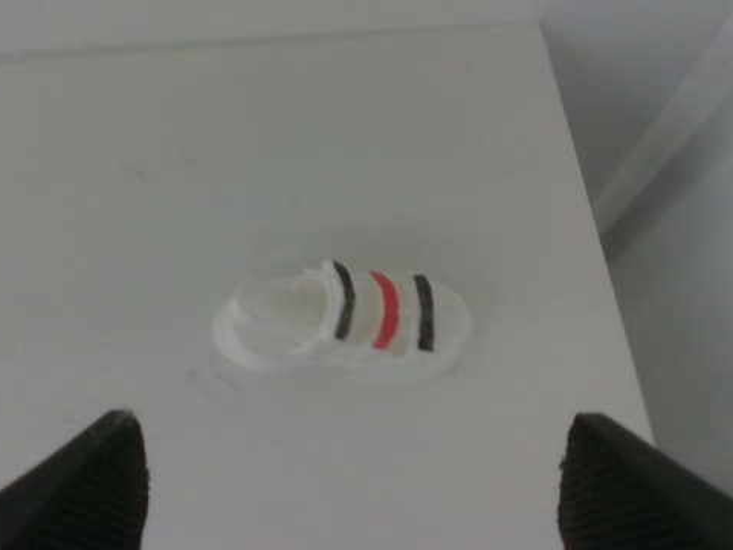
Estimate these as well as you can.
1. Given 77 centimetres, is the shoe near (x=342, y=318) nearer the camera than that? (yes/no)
Yes.
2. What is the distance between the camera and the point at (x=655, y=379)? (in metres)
About 0.629 metres.
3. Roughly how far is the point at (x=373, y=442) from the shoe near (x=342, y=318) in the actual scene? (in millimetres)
About 69 millimetres.
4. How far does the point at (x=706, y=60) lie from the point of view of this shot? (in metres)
About 0.524 metres.
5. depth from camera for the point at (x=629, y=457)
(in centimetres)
About 10.1 centimetres.
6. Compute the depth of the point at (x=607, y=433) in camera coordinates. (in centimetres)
About 10.9 centimetres.
